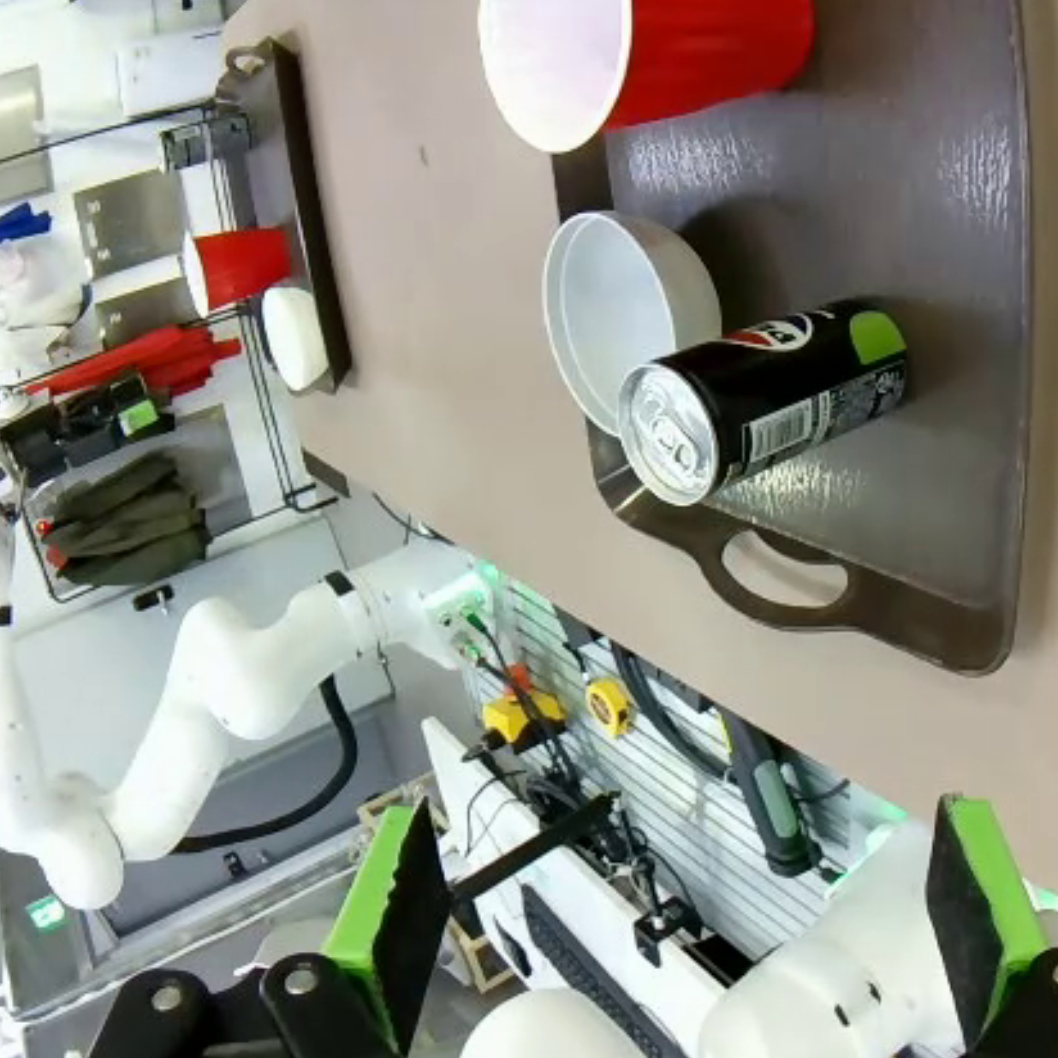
Operator: Suppose you stand behind the camera facing the same way. Which shoulder, left or right, is the tray at (874, 178) farther from?
Robot: left
Operator: When the red cup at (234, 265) is dragged toward the photo's centre, which side of it trails, left or right?
Robot: left
Operator: A person stands in front of the camera, facing it. Which of their hands, right or left, is nearer to the red cup?
Robot: right
Operator: For someone standing behind the camera and looking the same way, is the tray at (874, 178) to their right or left?
Robot: right
